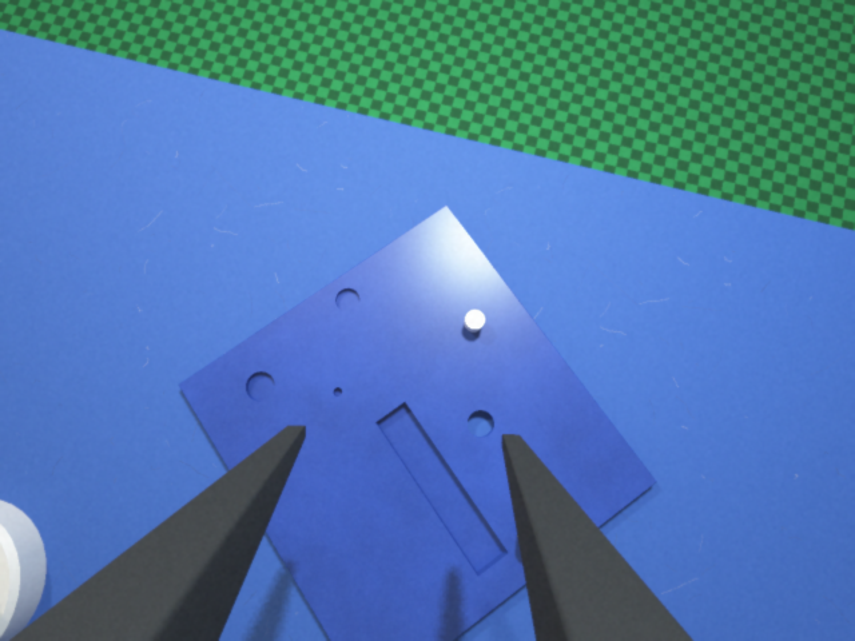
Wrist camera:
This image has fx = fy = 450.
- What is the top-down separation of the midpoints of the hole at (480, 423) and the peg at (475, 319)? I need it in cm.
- about 6.1 cm
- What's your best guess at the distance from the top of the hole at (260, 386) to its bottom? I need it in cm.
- about 0.5 cm
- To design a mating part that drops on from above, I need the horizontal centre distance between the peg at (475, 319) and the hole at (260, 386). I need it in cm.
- about 13.6 cm
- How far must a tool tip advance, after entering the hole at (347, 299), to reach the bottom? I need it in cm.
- about 0.4 cm
